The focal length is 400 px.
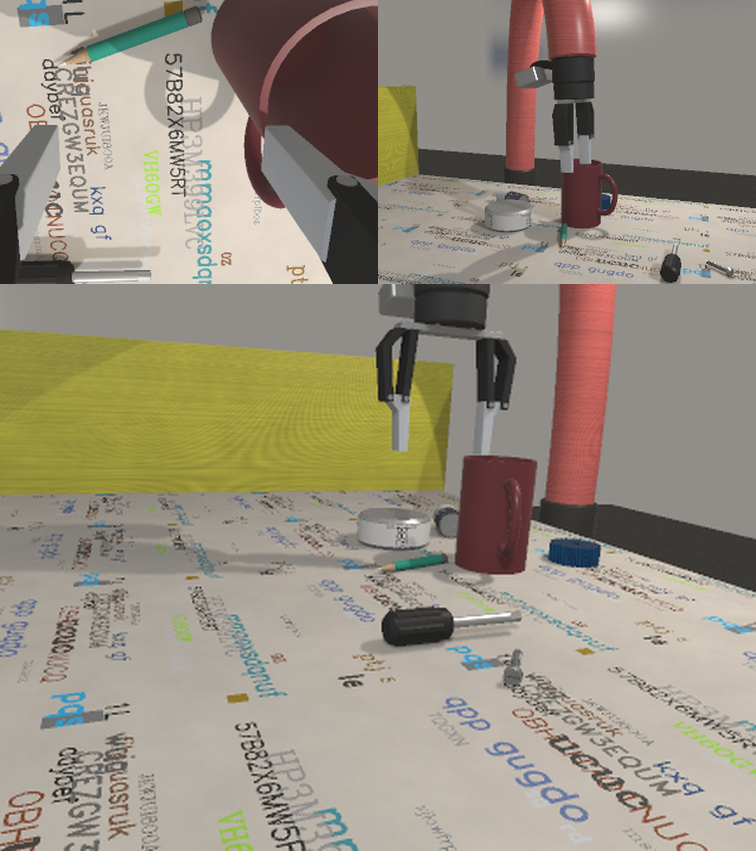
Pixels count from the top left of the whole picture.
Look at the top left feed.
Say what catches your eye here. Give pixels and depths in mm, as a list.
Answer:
- screwdriver (64, 277): 296 mm
- pen (138, 36): 231 mm
- mug (341, 73): 230 mm

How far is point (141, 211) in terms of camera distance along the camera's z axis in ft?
0.987

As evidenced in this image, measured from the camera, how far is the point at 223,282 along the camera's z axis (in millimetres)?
339

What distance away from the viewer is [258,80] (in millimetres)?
151

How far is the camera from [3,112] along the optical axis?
25.4 centimetres

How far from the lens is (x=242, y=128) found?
0.911ft
